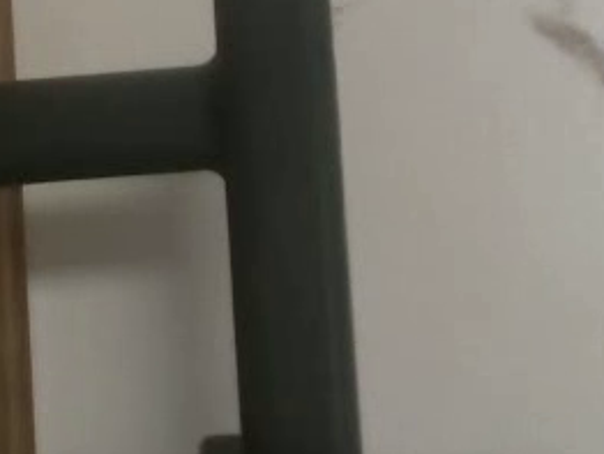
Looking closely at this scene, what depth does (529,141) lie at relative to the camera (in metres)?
0.237

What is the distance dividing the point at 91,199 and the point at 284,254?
88 millimetres

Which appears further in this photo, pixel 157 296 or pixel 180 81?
pixel 157 296

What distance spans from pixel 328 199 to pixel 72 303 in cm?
9.1

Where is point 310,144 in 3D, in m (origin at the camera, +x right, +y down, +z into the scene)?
(0.001, -0.010, 0.165)

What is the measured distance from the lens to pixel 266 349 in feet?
0.531

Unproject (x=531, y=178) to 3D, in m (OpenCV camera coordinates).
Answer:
(0.039, -0.008, 0.236)

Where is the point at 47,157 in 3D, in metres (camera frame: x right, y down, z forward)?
(-0.032, -0.009, 0.174)

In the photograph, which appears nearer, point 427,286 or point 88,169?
point 88,169

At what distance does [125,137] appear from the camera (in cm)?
17.3

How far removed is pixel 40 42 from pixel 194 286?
0.051 metres

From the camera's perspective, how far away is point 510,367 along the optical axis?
23.5 cm

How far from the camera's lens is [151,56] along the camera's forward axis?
0.243m

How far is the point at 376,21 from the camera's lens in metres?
0.240

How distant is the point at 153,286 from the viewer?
0.242m

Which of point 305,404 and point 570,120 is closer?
point 305,404

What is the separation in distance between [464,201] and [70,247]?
6.9 cm

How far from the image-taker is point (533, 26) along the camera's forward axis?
0.780 feet

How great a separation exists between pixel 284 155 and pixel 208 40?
8.3 cm

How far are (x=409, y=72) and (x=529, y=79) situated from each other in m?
0.020

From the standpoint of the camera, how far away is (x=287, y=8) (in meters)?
0.168
